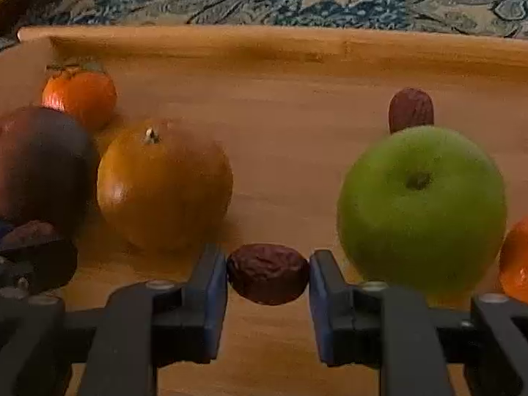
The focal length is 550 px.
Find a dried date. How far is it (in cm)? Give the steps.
Pixel: (268, 273)
Opposite edges: (268, 243), (268, 305)
Apparent size = 305 - 243 = 62 px
Actual size ~ 1.6 cm
Distance from the camera = focal length * actual size / apparent size = 550 * 1.6 / 62 = 14.2 cm
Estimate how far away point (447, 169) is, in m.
0.16
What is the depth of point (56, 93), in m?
0.27
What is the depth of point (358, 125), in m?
0.27
